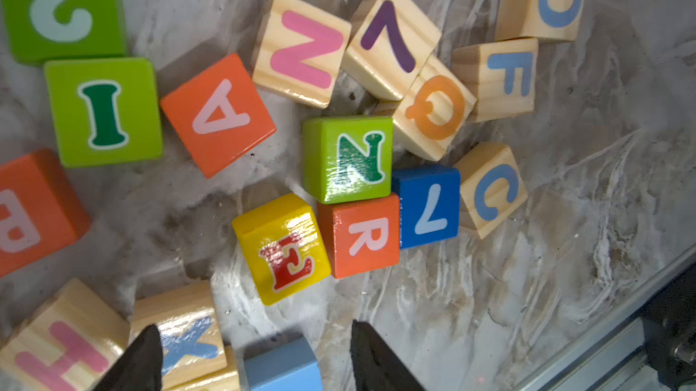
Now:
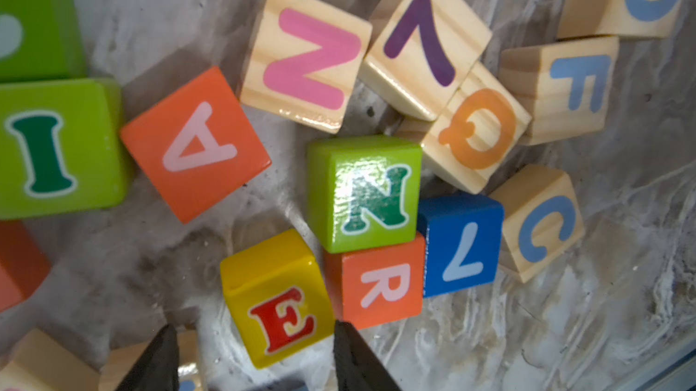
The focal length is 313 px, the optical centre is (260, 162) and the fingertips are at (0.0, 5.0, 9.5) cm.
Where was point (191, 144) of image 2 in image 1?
[214, 112]
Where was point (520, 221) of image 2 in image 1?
[475, 185]
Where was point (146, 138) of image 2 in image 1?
[180, 107]
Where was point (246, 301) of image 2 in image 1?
[256, 242]
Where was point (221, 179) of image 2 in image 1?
[238, 141]
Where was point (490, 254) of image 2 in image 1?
[452, 212]
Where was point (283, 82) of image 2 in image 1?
[285, 66]
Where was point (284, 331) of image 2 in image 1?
[288, 270]
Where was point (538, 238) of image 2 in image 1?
[490, 200]
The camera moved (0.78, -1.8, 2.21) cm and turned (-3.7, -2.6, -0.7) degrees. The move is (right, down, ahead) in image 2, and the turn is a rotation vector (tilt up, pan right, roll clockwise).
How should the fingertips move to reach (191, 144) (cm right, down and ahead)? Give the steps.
Match in image 1: (214, 112)
Lens distortion: small
With the camera's turn undone = (214, 112) rotated by (3.7, 2.6, 0.7) degrees = (229, 91)
Shift in y = 91 - 144 = -53 px
Pixels from centre = 91 - 162 = -71 px
Depth = (focal length * move down - pixels from centre * move ahead) / shift = (313 * (-1.8) - (-71) * 2.21) / (-53) = (-563.4 - (-156.91)) / (-53) = -406.49 / (-53) = 7.7 cm
Right of the camera = (x - centre x) * depth / focal length = (191 - 260) * 7.7 / 313 = -1.7 cm
Down from the camera = (y - centre y) * depth / focal length = (144 - 162) * 7.7 / 313 = -0.4 cm
From the fingertips = (right, down, depth) - fingertips = (-1.7, -0.4, 7.7) - (0.0, 5.0, 9.5) = (-1.7, -5.4, -1.8) cm
Between the fingers? no
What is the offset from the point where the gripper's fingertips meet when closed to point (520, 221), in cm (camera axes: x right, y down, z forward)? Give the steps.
Match in image 1: (475, 185)
Lens distortion: small
With the camera's turn undone = (475, 185) rotated by (3.7, 2.6, 0.7) degrees = (496, 168)
Shift in y = 168 - 221 = -53 px
Pixels from centre = 168 - 162 = 6 px
Depth = (focal length * move down - pixels from centre * move ahead) / shift = (313 * (-1.8) - 6 * 2.21) / (-53) = (-563.4 - 13.26) / (-53) = -576.66 / (-53) = 10.9 cm
Right of the camera ≈ 9.1 cm
Down from the camera ≈ 1.9 cm
From the fingertips = (right, down, depth) - fingertips = (9.1, 1.9, 10.9) - (0.0, 5.0, 9.5) = (9.1, -3.1, 1.4) cm
Between the fingers? no
